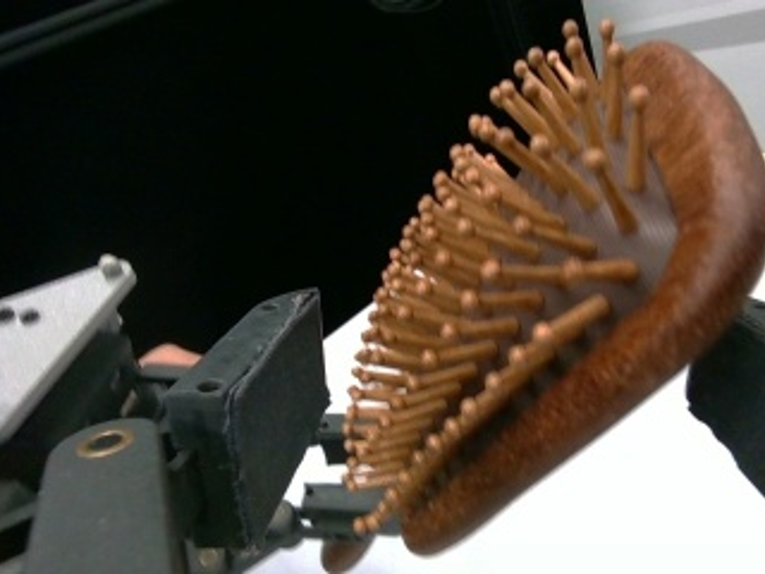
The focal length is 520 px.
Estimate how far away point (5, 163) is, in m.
0.94
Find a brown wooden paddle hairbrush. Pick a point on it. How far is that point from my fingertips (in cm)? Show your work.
Where the fingertips would meet: pixel (501, 317), depth ≈ 11.2 cm
Brown wooden paddle hairbrush: pixel (572, 271), depth ≈ 8.5 cm
Forward = object depth − fingertip depth = 8.5 − 11.2 = -2.7 cm
Right of the fingertips ≈ 1.0 cm
Down from the fingertips ≈ -0.9 cm
Total distance = √(forward² + right² + down²) = √((-2.7)² + 1.0² + (-0.9)²) = 3.0 cm
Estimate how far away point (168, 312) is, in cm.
117.8
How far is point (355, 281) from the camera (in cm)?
147.1
